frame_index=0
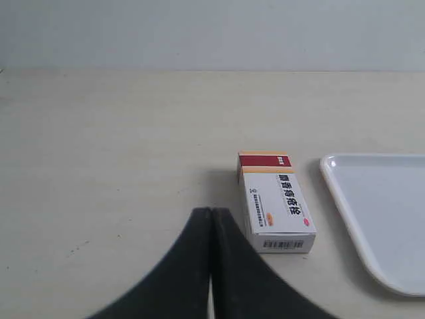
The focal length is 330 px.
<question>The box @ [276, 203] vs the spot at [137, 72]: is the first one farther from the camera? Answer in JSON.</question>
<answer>{"result": false}</answer>
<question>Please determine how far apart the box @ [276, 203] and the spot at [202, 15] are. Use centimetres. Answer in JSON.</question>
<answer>{"result_cm": 42.1}</answer>
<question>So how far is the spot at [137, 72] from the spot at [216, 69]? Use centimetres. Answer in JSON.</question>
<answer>{"result_cm": 16.3}</answer>
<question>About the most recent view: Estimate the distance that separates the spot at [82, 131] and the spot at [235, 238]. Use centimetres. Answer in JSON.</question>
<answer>{"result_cm": 43.8}</answer>
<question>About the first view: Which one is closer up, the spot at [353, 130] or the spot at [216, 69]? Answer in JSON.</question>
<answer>{"result": "spot at [353, 130]"}</answer>
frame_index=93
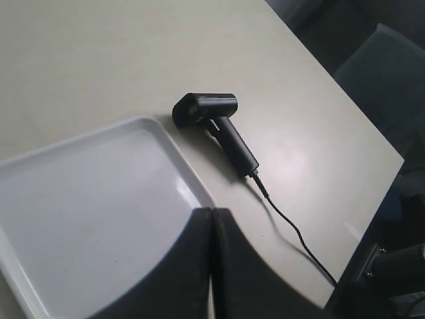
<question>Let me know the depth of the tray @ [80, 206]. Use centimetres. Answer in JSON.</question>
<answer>{"result_cm": 39.0}</answer>
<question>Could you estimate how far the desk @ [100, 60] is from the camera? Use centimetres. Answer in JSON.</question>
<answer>{"result_cm": 53.2}</answer>
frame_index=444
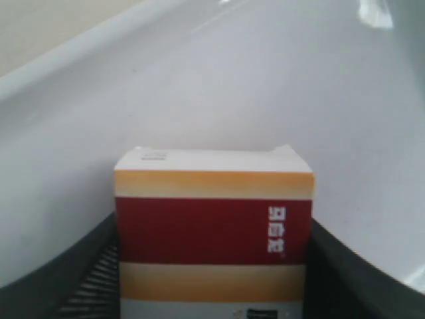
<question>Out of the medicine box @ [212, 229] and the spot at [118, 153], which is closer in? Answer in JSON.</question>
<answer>{"result": "medicine box @ [212, 229]"}</answer>
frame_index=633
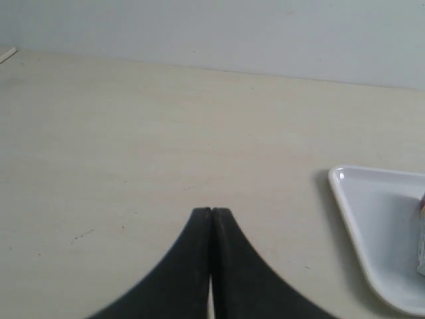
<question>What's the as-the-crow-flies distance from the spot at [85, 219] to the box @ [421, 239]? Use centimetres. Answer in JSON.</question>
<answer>{"result_cm": 35.1}</answer>
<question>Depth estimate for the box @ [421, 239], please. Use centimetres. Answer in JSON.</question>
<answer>{"result_cm": 35.0}</answer>
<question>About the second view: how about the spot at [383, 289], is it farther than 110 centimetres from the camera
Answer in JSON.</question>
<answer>{"result": false}</answer>
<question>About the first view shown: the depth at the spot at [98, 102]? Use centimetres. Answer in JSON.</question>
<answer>{"result_cm": 55.8}</answer>
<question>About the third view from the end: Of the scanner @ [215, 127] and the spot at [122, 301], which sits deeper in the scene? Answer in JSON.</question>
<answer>{"result": "scanner @ [215, 127]"}</answer>
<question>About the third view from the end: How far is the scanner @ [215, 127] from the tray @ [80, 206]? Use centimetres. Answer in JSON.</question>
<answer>{"result_cm": 24.6}</answer>
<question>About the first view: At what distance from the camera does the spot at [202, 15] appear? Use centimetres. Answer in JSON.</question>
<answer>{"result_cm": 61.4}</answer>
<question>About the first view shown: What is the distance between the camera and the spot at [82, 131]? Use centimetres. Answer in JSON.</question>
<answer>{"result_cm": 48.2}</answer>
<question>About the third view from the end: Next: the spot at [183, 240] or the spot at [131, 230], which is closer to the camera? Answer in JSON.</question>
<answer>{"result": "spot at [183, 240]"}</answer>
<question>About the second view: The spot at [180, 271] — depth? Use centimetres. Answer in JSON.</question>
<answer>{"result_cm": 7.6}</answer>
